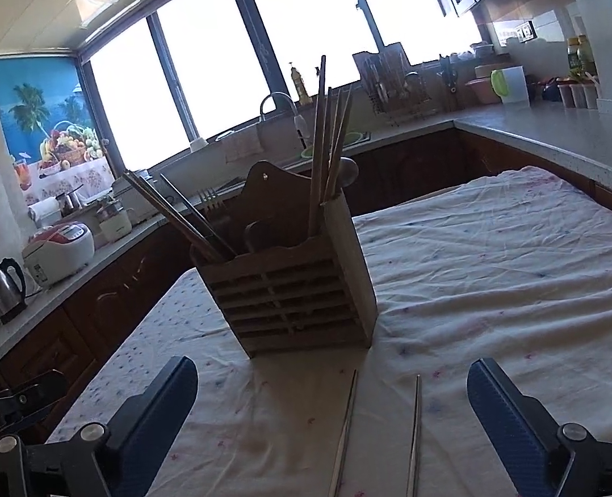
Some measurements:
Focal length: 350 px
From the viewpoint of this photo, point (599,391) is 0.16 m away.
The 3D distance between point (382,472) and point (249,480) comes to 0.10 m.
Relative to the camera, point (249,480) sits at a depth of 0.21 m.
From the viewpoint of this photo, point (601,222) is 0.32 m away.
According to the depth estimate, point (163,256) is 1.60 m from the camera.
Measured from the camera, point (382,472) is 0.18 m away.
